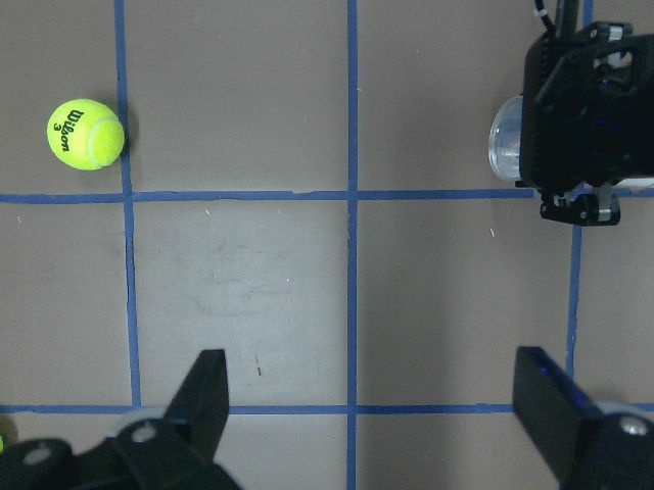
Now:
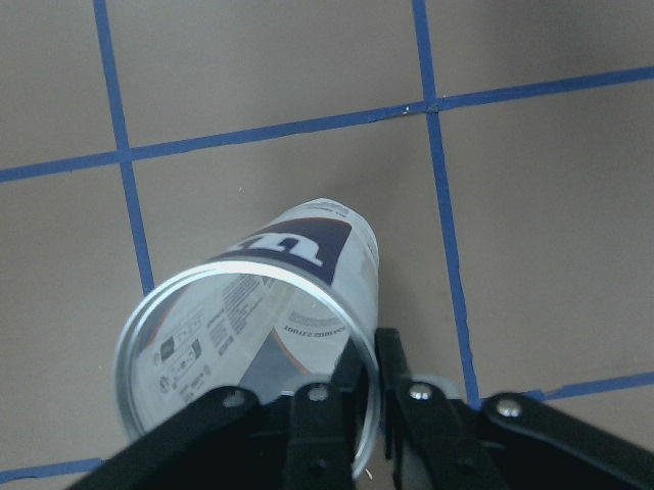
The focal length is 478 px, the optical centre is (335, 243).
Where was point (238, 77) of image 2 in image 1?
out of view
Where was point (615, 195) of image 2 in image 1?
out of view
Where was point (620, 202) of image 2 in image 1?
out of view
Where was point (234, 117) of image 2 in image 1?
out of view
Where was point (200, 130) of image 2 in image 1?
out of view
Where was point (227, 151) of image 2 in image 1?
out of view
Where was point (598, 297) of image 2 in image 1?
out of view
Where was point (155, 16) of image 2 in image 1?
out of view
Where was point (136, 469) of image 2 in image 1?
on the gripper
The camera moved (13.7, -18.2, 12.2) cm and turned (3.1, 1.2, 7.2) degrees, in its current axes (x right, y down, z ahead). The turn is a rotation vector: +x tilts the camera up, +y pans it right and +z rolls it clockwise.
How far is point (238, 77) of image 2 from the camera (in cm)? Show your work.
Same point in image 1: out of view, so can't triangulate
Depth by eye ≈ 37.3 cm
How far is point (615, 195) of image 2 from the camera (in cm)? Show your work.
Same point in image 1: out of view, so can't triangulate
Depth by eye ≈ 38.6 cm
